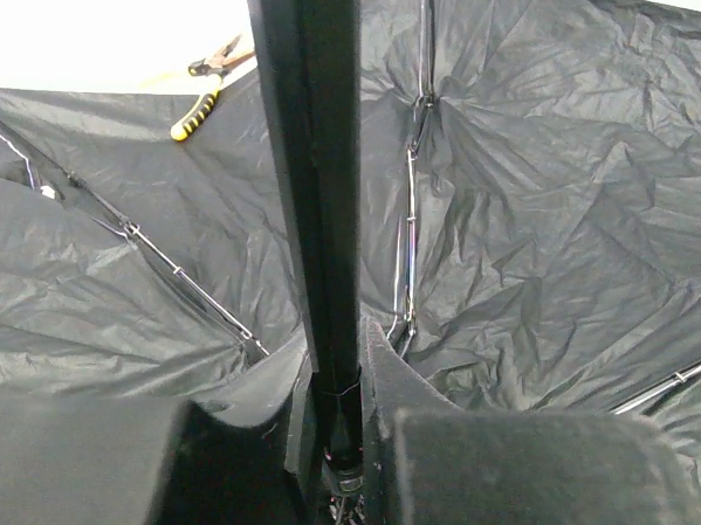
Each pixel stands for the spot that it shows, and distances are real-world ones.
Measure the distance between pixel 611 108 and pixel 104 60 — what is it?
0.533 metres

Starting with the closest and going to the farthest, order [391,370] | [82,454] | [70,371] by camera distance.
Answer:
[82,454]
[391,370]
[70,371]

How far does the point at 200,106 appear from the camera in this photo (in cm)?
46.9

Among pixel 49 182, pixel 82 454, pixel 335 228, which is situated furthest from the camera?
pixel 49 182

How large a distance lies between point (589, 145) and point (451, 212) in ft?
0.496

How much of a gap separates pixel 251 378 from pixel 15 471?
0.198ft

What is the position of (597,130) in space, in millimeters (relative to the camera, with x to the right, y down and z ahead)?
(238, -127, 434)

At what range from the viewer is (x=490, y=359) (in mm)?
365

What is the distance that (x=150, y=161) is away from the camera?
0.456 metres

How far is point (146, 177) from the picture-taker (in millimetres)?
450

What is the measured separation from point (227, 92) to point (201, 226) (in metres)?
0.150

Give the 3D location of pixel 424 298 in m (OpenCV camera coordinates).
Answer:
(0.063, 0.031, 0.388)

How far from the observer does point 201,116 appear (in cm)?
46.6

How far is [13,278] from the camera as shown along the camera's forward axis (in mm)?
422

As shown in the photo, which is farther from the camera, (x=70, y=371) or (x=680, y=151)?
(x=680, y=151)

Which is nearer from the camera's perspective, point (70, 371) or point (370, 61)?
point (70, 371)

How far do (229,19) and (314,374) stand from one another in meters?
0.528

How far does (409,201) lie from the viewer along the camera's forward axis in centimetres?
42.1

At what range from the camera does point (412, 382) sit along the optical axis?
0.088m

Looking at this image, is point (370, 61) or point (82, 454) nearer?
point (82, 454)

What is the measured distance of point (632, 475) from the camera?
0.099 feet

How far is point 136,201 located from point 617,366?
449 millimetres

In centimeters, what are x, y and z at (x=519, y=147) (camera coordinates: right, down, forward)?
(16.1, -10.9, 43.3)
